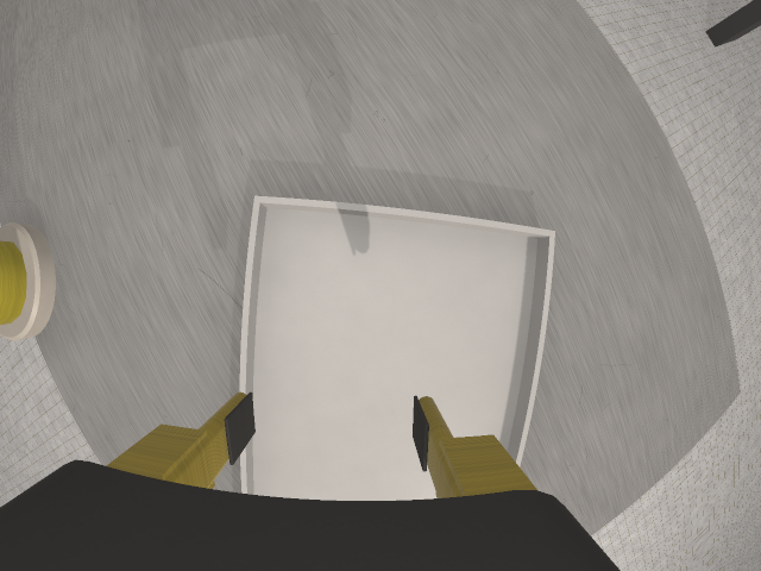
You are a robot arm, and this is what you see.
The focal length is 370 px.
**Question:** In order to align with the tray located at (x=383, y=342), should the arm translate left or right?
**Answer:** right

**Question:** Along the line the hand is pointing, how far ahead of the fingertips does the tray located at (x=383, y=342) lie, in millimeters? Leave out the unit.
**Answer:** 58

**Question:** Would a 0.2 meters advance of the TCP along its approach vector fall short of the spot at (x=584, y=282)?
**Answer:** no

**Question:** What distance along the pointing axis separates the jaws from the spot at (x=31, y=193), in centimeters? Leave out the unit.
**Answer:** 5.8

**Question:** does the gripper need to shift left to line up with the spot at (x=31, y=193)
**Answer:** yes

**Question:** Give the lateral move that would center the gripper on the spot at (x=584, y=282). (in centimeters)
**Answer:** right by 15.7

